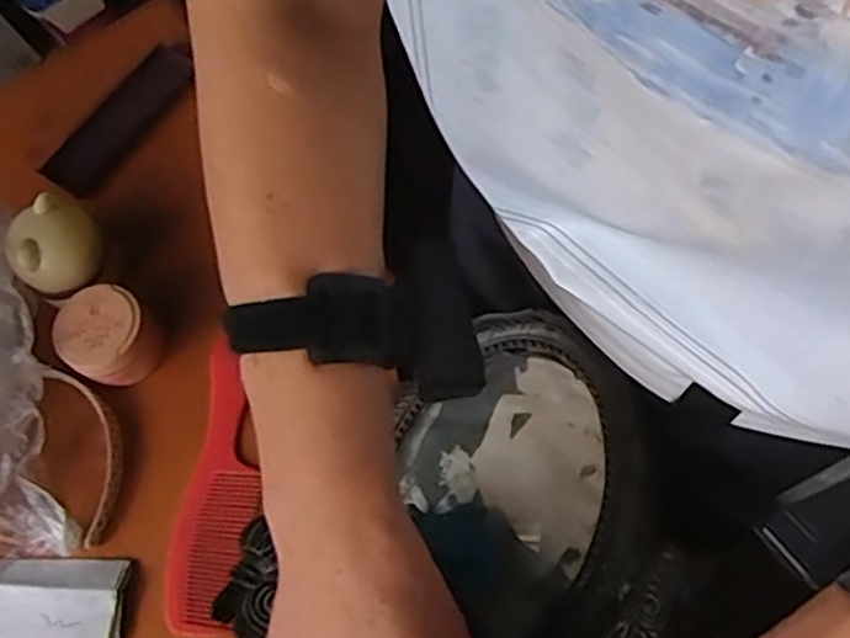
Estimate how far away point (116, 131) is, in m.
0.662
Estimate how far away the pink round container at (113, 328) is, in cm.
57.0
